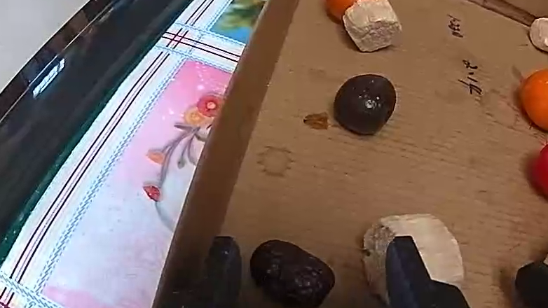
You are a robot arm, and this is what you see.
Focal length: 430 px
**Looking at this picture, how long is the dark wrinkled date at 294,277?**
about 2.7 centimeters

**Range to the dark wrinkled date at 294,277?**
about 12.7 centimeters

